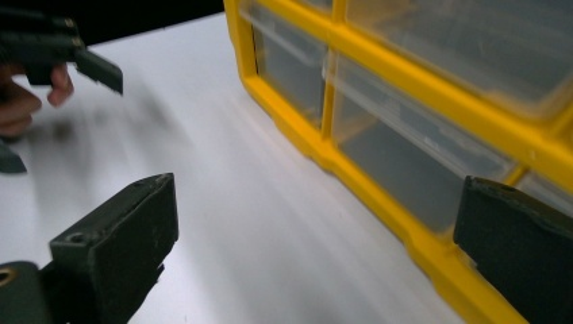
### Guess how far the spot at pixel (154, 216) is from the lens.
Roughly 7.6cm.

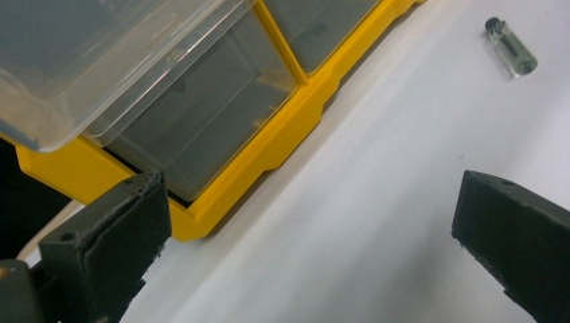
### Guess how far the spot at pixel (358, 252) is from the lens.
Roughly 14.8cm.

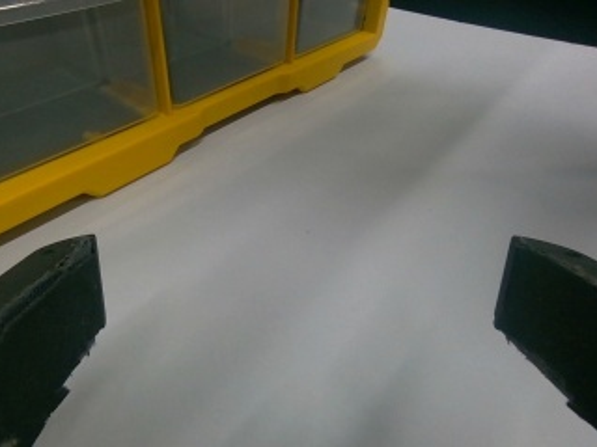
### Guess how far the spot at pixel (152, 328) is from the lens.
Roughly 16.1cm.

